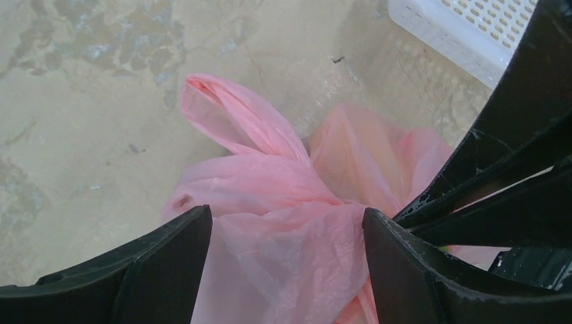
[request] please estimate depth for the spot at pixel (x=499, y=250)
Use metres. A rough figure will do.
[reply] 0.33m
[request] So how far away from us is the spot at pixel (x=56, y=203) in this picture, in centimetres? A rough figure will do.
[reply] 34cm
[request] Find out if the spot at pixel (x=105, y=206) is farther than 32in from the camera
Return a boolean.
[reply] false
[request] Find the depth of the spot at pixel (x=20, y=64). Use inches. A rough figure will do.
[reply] 14in
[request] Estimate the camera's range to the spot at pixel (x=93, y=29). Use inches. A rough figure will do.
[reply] 14in
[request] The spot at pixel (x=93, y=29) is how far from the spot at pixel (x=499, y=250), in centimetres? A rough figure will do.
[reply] 48cm
